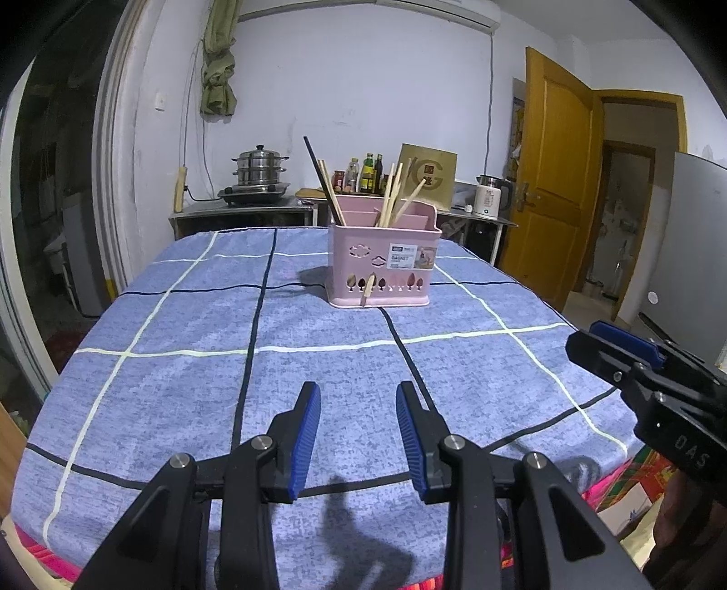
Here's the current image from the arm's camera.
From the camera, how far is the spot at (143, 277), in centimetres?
Maybe 40.8 cm.
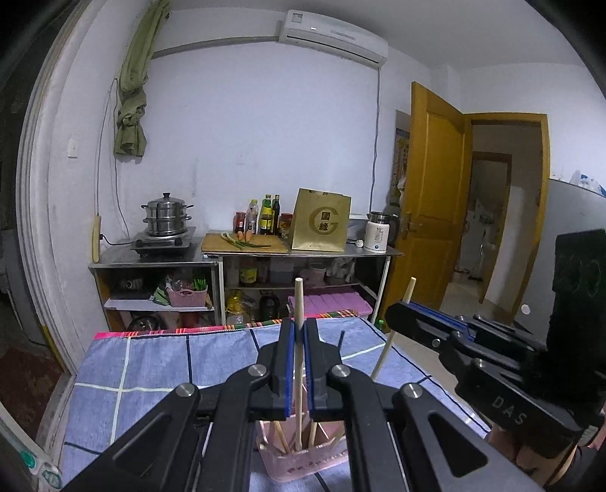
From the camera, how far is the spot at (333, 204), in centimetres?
Maybe 116.9 cm.
